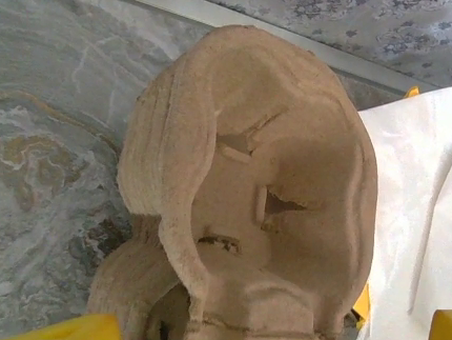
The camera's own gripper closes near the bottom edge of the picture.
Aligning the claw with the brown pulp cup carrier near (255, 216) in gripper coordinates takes 1cm to the left and 3cm down.
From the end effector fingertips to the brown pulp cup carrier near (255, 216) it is 11cm.
